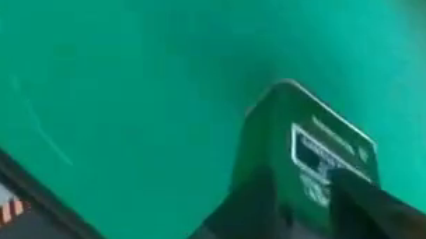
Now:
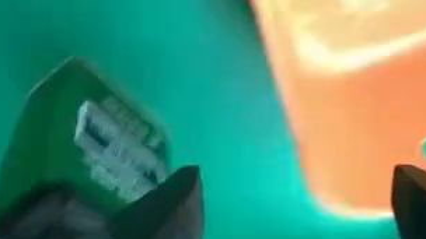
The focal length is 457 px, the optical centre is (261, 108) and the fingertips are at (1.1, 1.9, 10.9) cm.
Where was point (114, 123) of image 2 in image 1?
[324, 140]
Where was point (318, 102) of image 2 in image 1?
out of view
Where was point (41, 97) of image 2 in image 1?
[256, 119]
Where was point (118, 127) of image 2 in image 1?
[328, 144]
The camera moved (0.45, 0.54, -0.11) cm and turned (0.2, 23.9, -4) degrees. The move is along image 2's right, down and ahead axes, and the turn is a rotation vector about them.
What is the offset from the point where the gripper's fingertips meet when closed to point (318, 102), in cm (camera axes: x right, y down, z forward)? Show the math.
In image 1: out of view, so can't triangulate
Depth by eye ≈ 20.3 cm
Right of the camera = (x − centre x) × depth / focal length = (318 − 261) × 20.3 / 457 = 2.5 cm
Down from the camera = (y − centre y) × depth / focal length = (102 − 108) × 20.3 / 457 = -0.3 cm
From the fingertips = (right, down, depth) − fingertips = (2.5, -0.3, 20.3) − (1.1, 1.9, 10.9) = (1.4, -2.2, 9.4) cm
If I closed now, would that point be between the fingertips? no
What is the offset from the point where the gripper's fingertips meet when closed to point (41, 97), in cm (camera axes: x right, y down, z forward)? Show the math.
In image 1: (256, 119)
Lens distortion: small, but the point shifts too little to triangulate reliably
Depth by eye ≈ 17.6 cm
Right of the camera = (x − centre x) × depth / focal length = (41 − 261) × 17.6 / 457 = -8.5 cm
Down from the camera = (y − centre y) × depth / focal length = (97 − 108) × 17.6 / 457 = -0.4 cm
From the fingertips = (right, down, depth) − fingertips = (-8.5, -0.4, 17.6) − (1.1, 1.9, 10.9) = (-9.6, -2.3, 6.7) cm
If I closed now, would that point be between the fingertips? no
